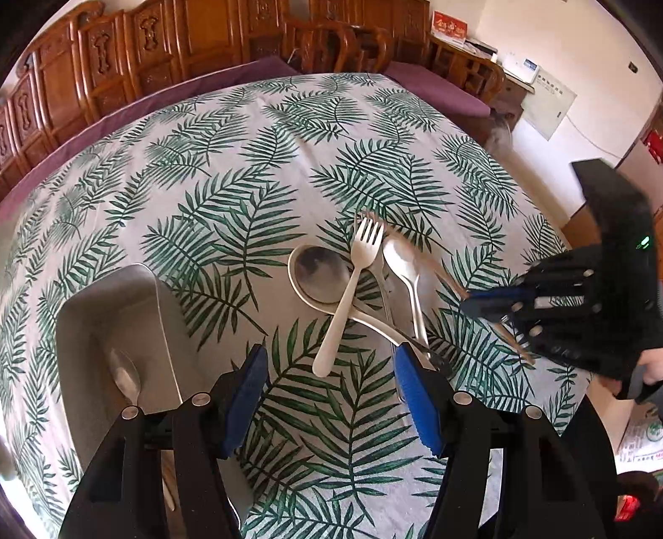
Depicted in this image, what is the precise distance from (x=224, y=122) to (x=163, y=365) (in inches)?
14.41

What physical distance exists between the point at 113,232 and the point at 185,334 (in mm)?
184

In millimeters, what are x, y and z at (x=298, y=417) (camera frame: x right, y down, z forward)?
(-25, 110, 170)

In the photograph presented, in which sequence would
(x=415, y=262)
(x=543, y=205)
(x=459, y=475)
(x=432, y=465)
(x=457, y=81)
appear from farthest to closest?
(x=543, y=205) → (x=457, y=81) → (x=415, y=262) → (x=432, y=465) → (x=459, y=475)

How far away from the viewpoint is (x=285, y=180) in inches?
11.24

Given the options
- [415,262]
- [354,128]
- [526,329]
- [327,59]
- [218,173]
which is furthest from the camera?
[327,59]

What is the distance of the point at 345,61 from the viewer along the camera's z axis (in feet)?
1.81

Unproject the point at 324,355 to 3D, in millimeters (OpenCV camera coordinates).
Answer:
(-5, 59, 173)

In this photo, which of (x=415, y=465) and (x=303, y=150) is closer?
(x=415, y=465)

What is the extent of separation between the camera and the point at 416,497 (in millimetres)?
140

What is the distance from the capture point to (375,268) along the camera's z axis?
24.0 cm

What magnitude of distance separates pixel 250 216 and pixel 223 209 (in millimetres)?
34

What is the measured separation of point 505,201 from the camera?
0.33m

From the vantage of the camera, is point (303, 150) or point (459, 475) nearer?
point (459, 475)

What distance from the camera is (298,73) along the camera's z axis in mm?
733

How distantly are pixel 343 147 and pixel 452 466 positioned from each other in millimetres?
360

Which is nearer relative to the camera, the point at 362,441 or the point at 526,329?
the point at 526,329

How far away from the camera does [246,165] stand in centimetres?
29.5

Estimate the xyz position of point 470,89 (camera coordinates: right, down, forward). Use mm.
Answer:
(685, -910, 918)

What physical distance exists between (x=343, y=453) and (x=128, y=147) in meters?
0.53

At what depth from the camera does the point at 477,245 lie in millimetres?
273

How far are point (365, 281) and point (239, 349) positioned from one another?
12.4 centimetres

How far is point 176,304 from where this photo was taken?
0.19m
